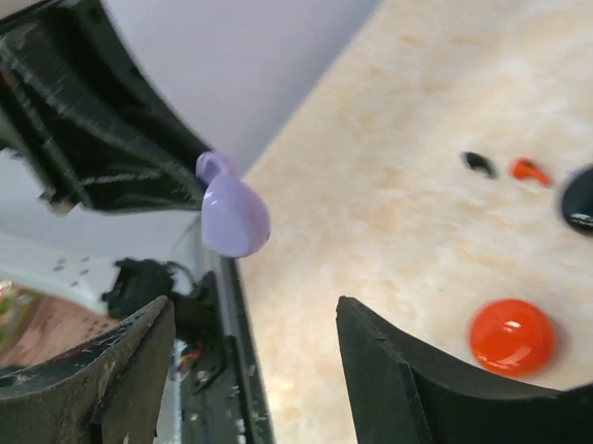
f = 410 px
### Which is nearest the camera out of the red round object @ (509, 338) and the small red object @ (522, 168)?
Comparing the red round object @ (509, 338) with the small red object @ (522, 168), the nearer to the camera is the red round object.

